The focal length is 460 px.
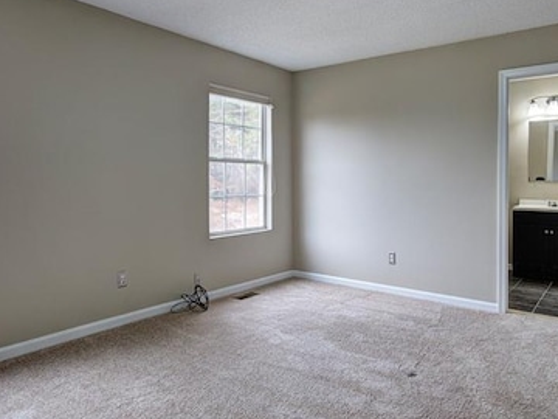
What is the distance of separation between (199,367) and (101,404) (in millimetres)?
626

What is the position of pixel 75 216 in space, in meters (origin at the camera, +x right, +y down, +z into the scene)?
(-1.49, 0.04, 3.48)

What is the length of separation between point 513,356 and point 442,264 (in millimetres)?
1362

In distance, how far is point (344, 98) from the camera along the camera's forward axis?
495 cm

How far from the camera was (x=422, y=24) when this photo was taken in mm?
3655

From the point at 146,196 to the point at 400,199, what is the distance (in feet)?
7.97

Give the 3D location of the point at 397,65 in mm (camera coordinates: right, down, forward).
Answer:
(1211, -1461, 4543)

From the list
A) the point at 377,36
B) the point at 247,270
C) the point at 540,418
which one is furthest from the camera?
the point at 247,270

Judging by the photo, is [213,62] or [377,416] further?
[213,62]

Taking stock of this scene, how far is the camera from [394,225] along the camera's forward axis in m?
4.65

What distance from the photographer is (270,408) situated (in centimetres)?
247

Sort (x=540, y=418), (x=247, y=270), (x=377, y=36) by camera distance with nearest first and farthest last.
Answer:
(x=540, y=418)
(x=377, y=36)
(x=247, y=270)

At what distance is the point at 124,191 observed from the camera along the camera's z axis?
12.4 ft

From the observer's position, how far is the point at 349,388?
2.66 metres

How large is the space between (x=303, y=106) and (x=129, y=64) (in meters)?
2.16

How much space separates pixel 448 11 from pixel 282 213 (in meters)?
2.81

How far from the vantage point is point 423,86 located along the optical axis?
437 cm

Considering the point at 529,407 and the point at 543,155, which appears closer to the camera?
the point at 529,407

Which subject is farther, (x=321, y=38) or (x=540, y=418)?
(x=321, y=38)

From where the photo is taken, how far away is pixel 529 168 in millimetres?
5582

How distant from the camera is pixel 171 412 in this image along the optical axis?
2.46 meters

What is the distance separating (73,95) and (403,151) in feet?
9.80

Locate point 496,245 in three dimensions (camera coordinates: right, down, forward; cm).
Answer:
(194, 32, 402)
